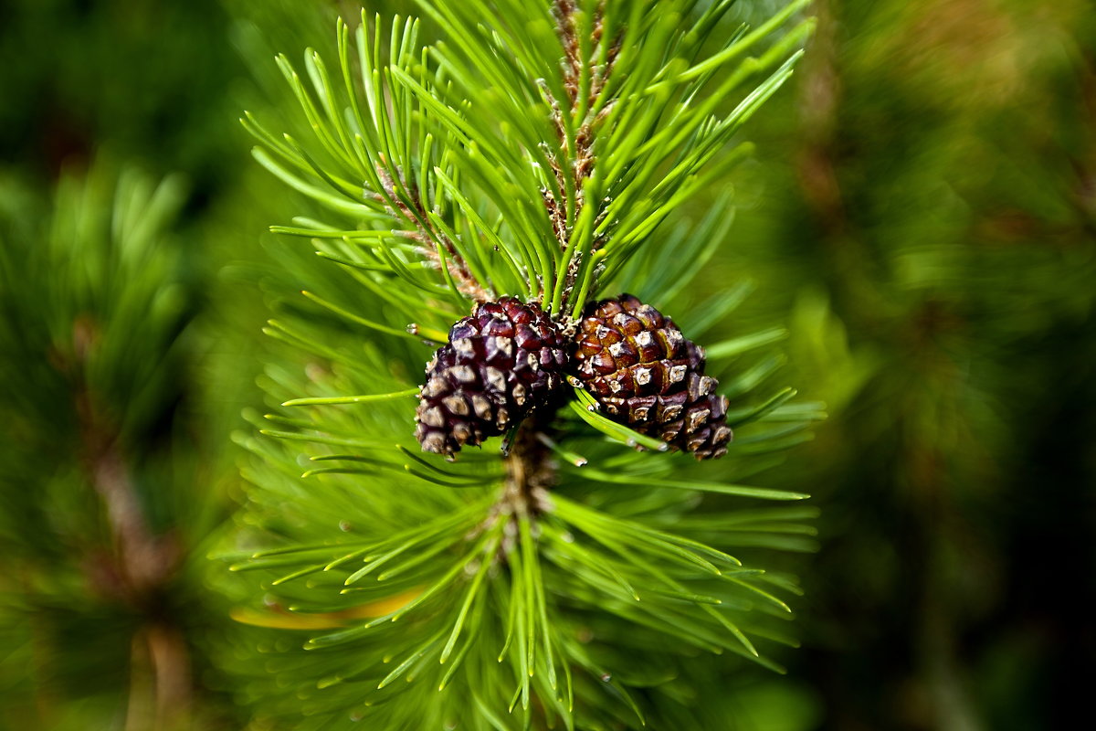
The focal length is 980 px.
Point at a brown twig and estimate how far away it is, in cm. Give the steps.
Position in the image: (431, 237)
Endpoints: (377, 165), (483, 301)
Apparent size = sqrt((483 - 377)^2 + (301 - 165)^2) = 172 px
Physical size ≈ 3.3 cm
Depth = focal length * physical size / apparent size = 980 * 3.3 / 172 = 18.8 cm
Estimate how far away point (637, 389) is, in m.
0.17
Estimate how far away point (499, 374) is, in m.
0.16
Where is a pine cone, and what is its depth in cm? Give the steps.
Position in the image: (651, 376)
Endpoints: (585, 311), (725, 452)
Apparent size = sqrt((725 - 585)^2 + (452 - 311)^2) = 199 px
Physical size ≈ 3.5 cm
Depth = focal length * physical size / apparent size = 980 * 3.5 / 199 = 17.2 cm
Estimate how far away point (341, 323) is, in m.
0.25
